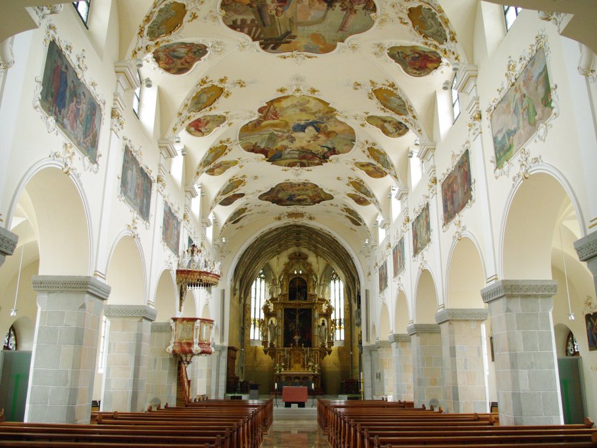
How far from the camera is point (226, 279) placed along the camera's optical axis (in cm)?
2944

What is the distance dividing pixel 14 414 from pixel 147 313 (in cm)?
850

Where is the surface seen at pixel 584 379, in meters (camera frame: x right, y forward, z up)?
(9.50, 18.29, -5.14)

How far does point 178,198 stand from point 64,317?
8569 mm

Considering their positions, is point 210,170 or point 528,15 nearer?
point 528,15

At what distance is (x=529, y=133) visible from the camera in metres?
9.32

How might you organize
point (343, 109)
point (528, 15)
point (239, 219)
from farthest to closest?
point (239, 219)
point (343, 109)
point (528, 15)

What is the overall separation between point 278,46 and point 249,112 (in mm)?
3839

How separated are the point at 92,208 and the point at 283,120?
9.60 m

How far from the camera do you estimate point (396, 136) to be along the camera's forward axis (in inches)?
720

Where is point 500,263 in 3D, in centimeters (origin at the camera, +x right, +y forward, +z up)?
(389, 1062, -75)

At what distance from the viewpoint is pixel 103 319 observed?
2056 cm

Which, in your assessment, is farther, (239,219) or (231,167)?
(239,219)

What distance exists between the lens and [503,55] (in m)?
10.5

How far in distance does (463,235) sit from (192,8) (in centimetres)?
801

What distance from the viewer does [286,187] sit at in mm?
25815

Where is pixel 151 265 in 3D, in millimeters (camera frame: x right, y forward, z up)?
(-3935, 14759, -1115)

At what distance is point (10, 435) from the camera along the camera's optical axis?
729cm

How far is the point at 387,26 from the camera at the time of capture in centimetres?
1301

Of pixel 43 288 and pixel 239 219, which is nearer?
pixel 43 288

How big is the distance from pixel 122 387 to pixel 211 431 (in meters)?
6.04

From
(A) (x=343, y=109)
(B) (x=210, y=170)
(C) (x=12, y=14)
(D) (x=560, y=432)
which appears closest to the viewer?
(C) (x=12, y=14)

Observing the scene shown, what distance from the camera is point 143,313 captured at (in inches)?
548
